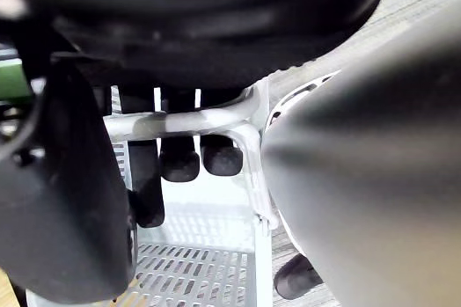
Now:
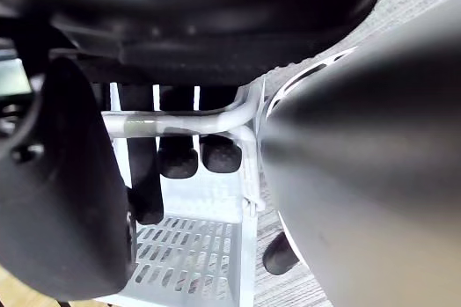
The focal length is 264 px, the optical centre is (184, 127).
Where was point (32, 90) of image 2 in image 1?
moved
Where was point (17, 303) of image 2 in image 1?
hidden
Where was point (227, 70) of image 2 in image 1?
on the gripper
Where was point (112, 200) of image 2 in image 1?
on the gripper
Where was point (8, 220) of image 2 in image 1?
on the gripper
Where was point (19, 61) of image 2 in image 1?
moved
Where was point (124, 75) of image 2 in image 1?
on the gripper
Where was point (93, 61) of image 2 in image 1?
on the gripper
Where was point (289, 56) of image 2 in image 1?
on the gripper
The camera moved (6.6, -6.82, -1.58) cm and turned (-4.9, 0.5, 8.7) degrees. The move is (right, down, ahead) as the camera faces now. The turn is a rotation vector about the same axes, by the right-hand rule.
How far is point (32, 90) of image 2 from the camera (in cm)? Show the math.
In image 1: it moved, so can't triangulate
Estimated depth: about 5.5 cm
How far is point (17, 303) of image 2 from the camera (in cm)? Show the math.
In image 1: hidden, so can't triangulate
Estimated depth: about 36.8 cm
